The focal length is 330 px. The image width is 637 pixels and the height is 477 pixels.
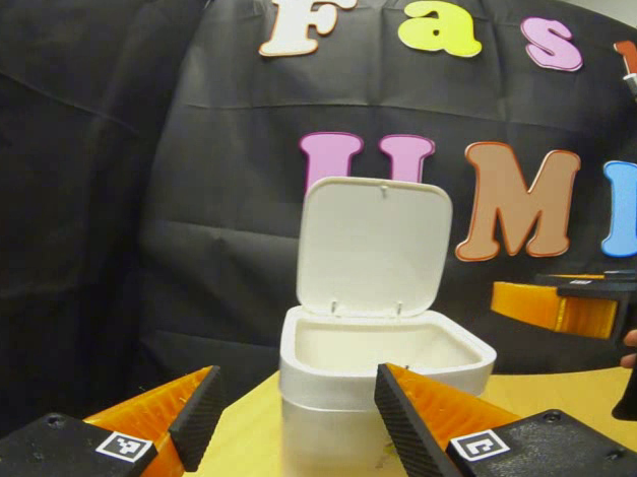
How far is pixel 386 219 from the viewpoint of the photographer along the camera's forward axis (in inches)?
15.41

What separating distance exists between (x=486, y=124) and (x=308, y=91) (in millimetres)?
454

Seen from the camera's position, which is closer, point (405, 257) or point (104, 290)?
point (405, 257)

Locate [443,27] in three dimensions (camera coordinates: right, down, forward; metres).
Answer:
(0.359, -0.646, 0.655)

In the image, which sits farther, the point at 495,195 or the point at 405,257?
the point at 495,195

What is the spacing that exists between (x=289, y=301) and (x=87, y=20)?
86.3cm

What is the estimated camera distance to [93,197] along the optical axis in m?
0.544

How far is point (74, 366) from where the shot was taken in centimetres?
49.7

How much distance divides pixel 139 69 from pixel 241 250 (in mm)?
578

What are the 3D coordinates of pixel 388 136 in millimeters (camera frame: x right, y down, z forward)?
(165, -265, 696)

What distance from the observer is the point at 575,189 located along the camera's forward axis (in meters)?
0.593

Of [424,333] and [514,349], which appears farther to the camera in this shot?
[514,349]

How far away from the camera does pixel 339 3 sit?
71.9 centimetres

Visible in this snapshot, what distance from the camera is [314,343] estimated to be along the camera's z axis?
402 mm

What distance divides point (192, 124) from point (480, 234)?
0.794 metres

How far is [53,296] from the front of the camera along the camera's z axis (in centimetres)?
44.9

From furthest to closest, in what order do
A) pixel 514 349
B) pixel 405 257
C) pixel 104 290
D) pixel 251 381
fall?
pixel 251 381
pixel 514 349
pixel 104 290
pixel 405 257

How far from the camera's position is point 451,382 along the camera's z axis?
24.5 centimetres

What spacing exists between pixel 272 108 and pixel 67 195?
0.554m

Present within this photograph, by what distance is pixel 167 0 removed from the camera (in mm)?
564

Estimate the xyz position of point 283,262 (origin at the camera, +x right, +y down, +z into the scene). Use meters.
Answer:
(-0.083, 0.066, 0.768)

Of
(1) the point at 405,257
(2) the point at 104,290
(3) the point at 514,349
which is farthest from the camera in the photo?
(3) the point at 514,349

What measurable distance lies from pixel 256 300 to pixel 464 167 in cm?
62.1
